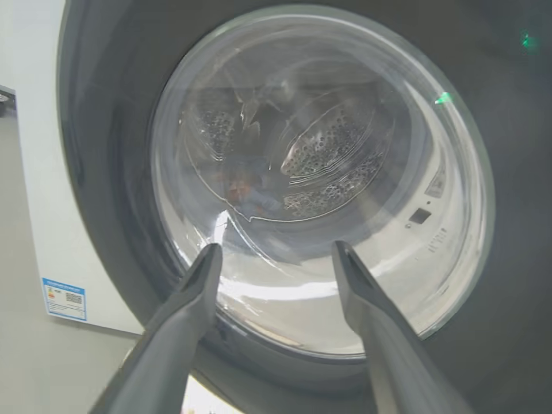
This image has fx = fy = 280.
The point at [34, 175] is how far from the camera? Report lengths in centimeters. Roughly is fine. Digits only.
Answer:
29
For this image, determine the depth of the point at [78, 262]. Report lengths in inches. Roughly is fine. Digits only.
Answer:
15
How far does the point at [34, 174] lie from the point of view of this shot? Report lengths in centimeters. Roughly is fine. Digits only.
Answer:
29
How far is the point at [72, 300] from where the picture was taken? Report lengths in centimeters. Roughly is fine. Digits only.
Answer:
41
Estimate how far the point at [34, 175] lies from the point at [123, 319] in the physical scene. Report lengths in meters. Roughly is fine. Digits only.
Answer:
0.27
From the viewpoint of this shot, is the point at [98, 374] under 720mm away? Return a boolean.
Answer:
true
